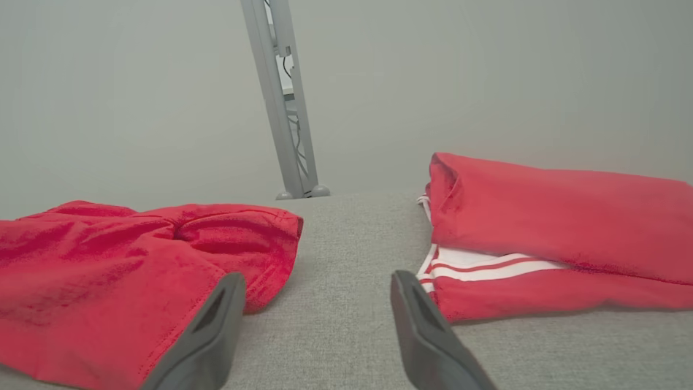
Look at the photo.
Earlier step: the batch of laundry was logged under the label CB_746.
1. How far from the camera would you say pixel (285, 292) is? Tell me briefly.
Pixel (285, 292) sits about 9.9 in away.
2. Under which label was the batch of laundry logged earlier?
CB_746
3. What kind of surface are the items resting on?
A grey, fabric-like surface
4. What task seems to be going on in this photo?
The robot seems to be handling or folding pieces of clothing.
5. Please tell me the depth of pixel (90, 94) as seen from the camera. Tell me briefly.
25.6 in, roughly.
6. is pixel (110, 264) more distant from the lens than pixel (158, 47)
no
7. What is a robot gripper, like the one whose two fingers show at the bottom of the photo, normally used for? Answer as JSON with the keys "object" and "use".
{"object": "gripper", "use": "grasping and holding things"}
